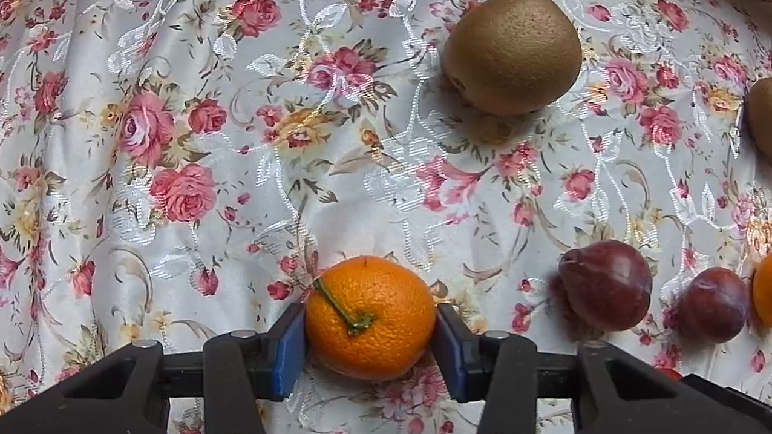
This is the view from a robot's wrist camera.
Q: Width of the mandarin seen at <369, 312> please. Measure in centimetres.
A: ~3.8 centimetres
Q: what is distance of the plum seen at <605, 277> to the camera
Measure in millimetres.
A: ~151 millimetres
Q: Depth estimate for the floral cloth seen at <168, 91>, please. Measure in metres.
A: ~0.174 metres
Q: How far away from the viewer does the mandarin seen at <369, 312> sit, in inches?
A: ~5.1 inches
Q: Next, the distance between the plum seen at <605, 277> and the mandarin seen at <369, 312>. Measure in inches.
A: ~3.5 inches
